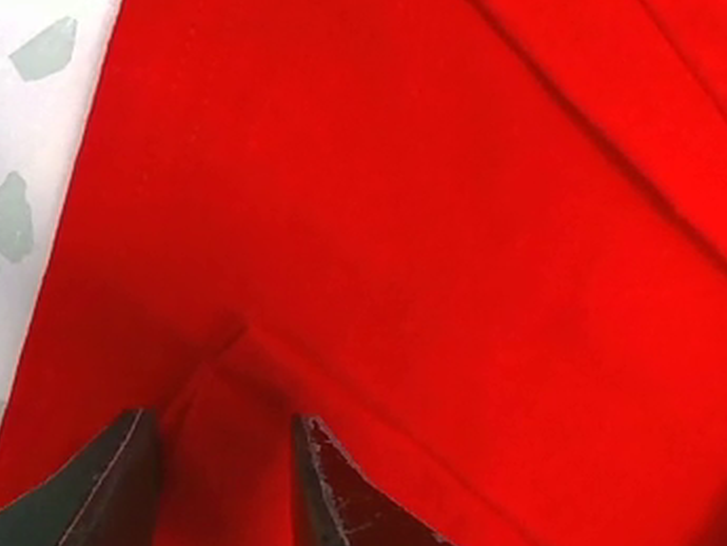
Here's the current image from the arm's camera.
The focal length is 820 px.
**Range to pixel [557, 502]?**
~18.3 cm

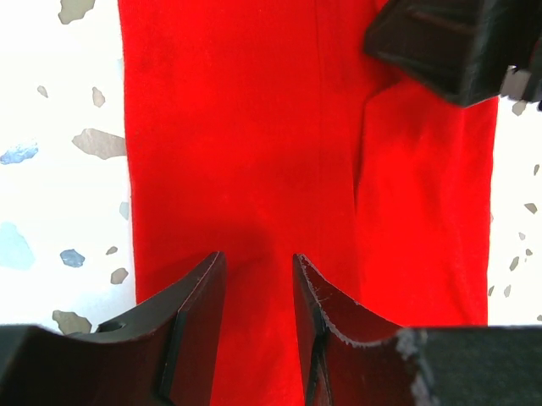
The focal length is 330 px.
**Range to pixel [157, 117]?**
~14.9 cm

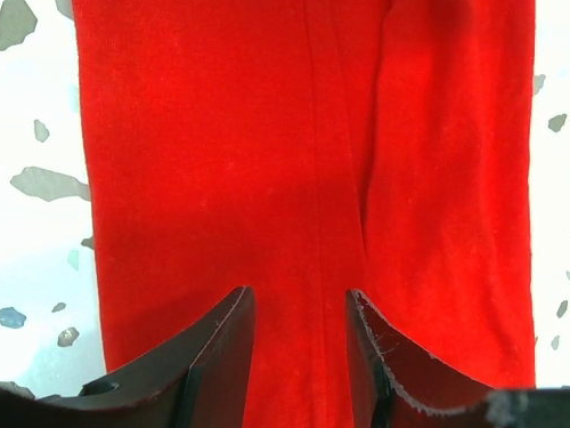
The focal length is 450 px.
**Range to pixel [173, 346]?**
~9.4 cm

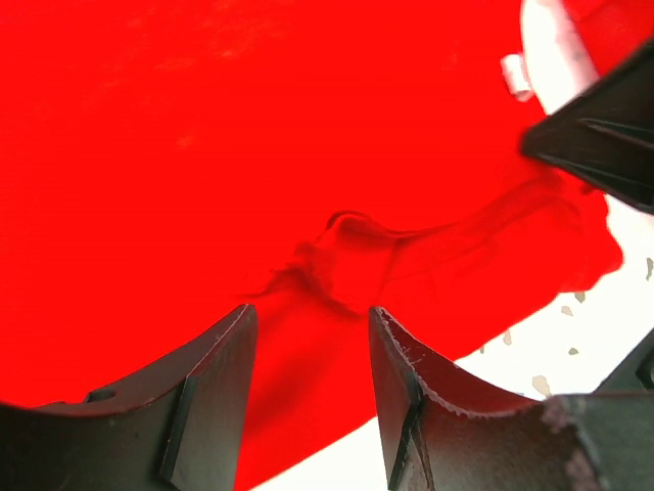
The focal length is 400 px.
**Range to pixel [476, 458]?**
~5.1 cm

